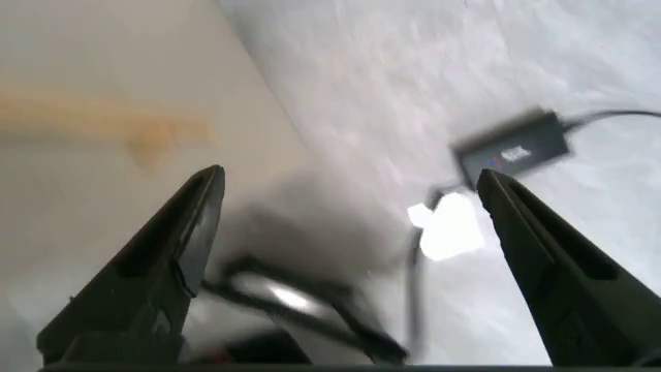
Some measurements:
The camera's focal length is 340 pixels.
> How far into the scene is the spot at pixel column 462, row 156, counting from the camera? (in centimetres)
66.8 cm
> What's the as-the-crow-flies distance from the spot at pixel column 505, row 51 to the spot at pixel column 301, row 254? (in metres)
0.587 m
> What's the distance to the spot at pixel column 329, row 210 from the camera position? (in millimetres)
745 mm
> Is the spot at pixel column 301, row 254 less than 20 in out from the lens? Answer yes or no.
no
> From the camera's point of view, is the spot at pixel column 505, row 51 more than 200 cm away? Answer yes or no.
no
